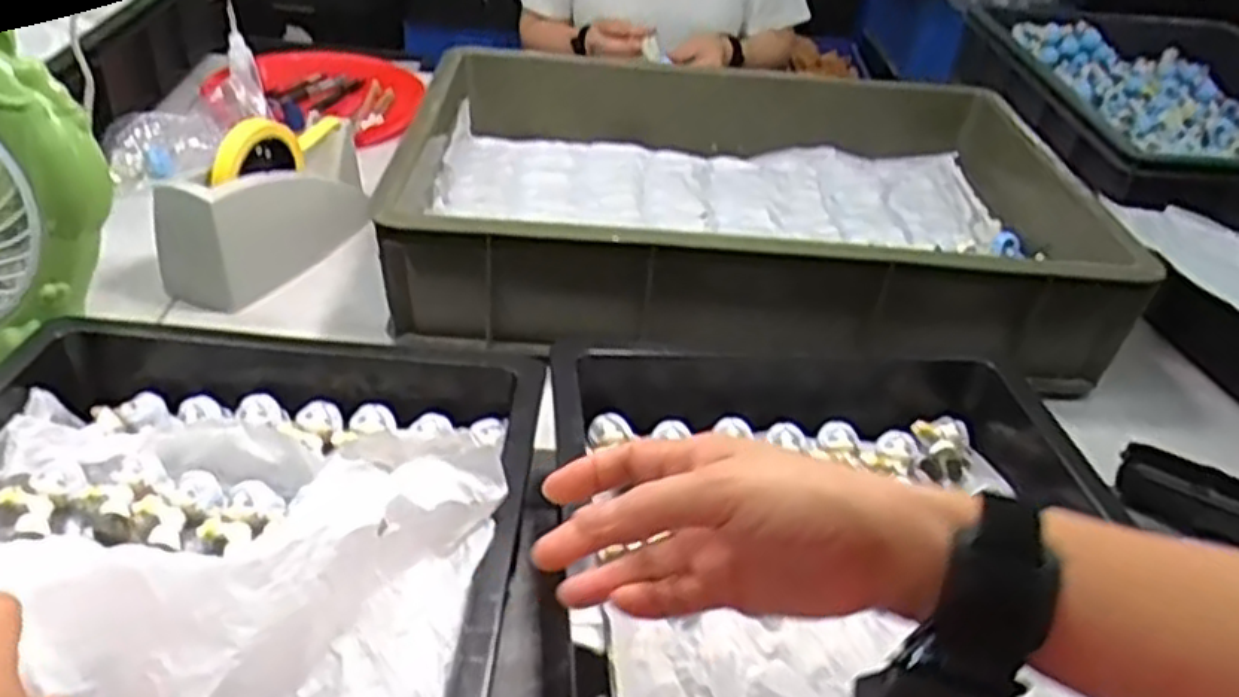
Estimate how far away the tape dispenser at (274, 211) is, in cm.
78.9
